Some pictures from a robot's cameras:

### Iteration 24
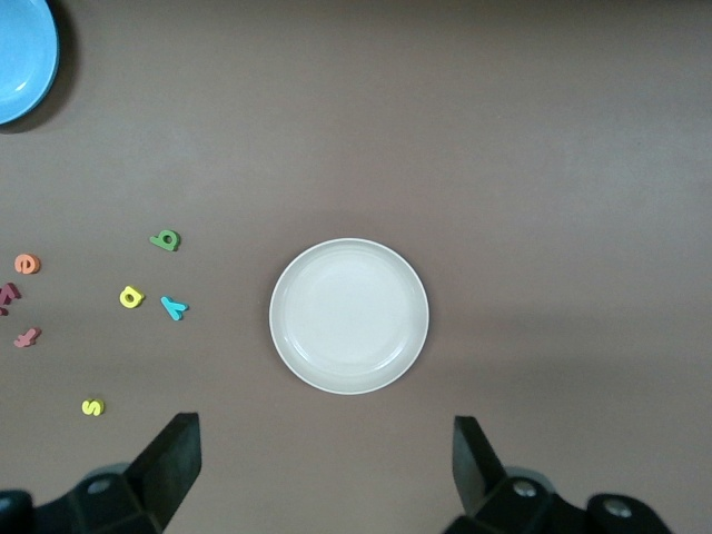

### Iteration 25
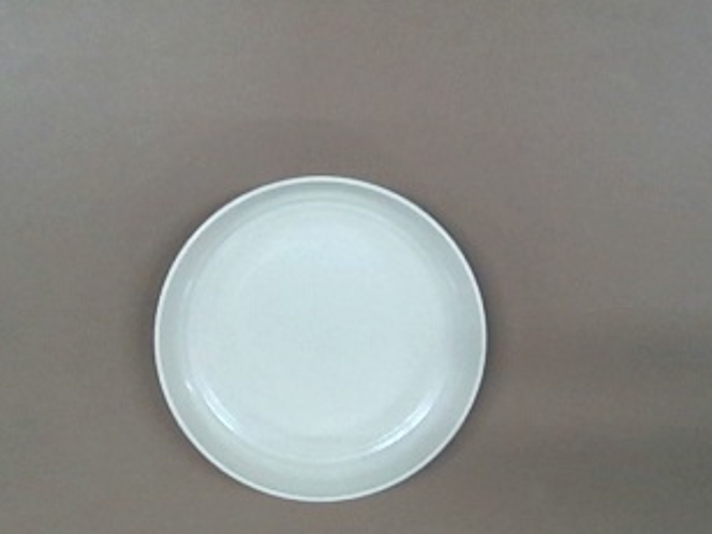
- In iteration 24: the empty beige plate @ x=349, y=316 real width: 7.8 in
